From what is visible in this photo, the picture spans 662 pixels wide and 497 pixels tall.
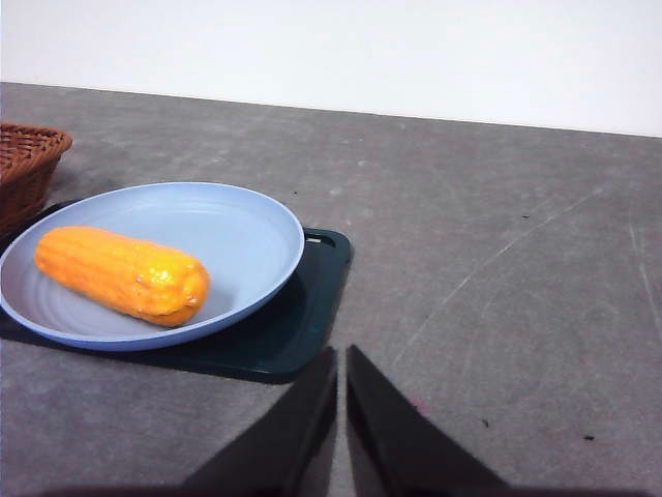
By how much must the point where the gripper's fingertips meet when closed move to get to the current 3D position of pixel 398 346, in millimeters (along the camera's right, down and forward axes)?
(37, 33, 172)

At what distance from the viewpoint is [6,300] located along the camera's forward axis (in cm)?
27.1

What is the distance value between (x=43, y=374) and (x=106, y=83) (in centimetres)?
64.9

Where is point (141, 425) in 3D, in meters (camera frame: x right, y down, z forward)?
(-0.102, 0.092, 0.242)

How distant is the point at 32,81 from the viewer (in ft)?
2.605

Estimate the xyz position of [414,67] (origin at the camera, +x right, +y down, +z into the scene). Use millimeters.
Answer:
(108, -258, 675)

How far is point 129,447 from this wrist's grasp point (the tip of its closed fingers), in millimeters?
164

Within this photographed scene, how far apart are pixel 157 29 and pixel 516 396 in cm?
71.7

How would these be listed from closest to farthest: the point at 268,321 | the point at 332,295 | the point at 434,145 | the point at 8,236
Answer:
the point at 268,321 < the point at 332,295 < the point at 8,236 < the point at 434,145

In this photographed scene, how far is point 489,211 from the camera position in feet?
1.499

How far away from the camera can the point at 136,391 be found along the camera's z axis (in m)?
0.259

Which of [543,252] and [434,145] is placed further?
[434,145]

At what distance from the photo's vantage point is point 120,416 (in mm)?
245

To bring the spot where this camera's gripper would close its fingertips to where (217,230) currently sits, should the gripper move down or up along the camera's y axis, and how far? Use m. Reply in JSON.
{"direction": "up", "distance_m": 0.043}

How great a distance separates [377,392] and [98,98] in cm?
79.9

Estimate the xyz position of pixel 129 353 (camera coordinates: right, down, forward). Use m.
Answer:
(-0.125, 0.063, 0.279)

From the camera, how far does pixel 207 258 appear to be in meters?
0.357

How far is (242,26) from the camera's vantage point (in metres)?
0.689

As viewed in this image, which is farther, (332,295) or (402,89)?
(402,89)

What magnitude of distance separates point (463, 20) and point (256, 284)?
50.4 centimetres

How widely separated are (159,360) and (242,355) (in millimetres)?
48

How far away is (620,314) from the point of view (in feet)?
1.080

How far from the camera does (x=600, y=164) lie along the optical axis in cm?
57.2

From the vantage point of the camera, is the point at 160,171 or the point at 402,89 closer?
the point at 160,171

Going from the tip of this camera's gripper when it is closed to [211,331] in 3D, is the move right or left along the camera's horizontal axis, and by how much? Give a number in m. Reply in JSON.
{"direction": "left", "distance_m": 0.074}

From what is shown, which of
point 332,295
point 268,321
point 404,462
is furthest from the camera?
point 332,295

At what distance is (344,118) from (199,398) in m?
0.526
